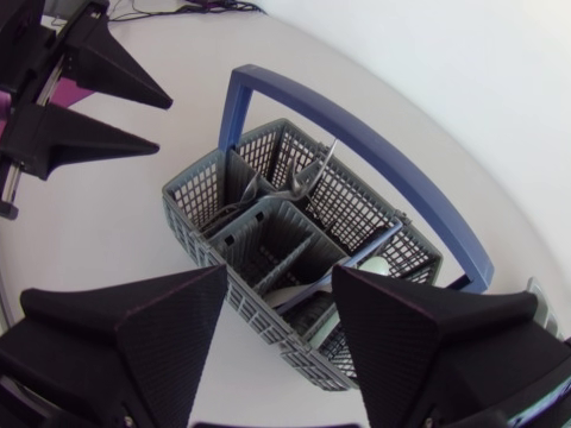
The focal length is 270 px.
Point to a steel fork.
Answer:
(302, 187)

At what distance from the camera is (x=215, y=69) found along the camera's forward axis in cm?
49.3

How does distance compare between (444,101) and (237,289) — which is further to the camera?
(444,101)

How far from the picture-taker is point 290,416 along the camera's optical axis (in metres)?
0.230

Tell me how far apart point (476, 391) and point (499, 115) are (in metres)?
0.660

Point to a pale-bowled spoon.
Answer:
[371, 268]

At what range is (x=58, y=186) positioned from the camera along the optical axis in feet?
0.971

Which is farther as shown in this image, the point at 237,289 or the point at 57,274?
the point at 57,274

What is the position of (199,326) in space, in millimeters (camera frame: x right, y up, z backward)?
(-32, -42, -91)

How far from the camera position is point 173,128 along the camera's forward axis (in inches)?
15.33

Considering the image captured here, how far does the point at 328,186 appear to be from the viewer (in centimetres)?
27.0

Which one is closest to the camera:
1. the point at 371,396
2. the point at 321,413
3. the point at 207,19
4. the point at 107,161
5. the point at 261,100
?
the point at 371,396

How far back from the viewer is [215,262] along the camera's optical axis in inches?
7.77

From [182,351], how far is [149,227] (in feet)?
0.870

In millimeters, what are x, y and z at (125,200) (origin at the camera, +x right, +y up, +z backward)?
(-212, 16, -314)

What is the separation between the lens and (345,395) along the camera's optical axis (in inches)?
9.91

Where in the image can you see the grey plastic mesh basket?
(198, 201)

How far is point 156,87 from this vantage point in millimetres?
148

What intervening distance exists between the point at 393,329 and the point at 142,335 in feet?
0.217

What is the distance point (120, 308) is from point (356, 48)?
76.6cm
